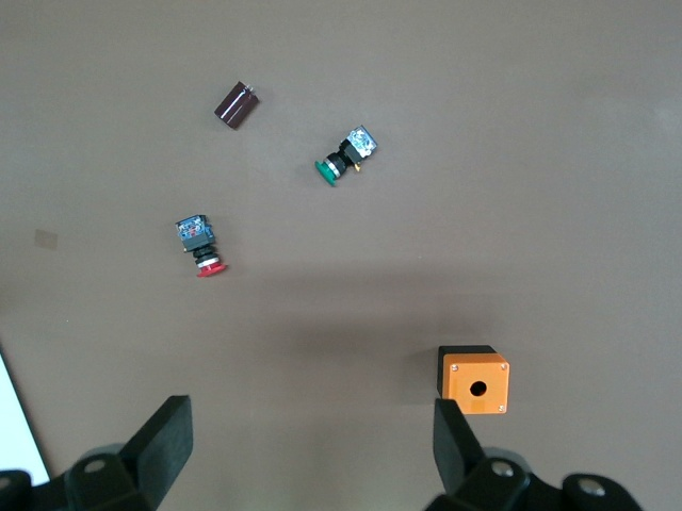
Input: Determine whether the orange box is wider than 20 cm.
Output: No
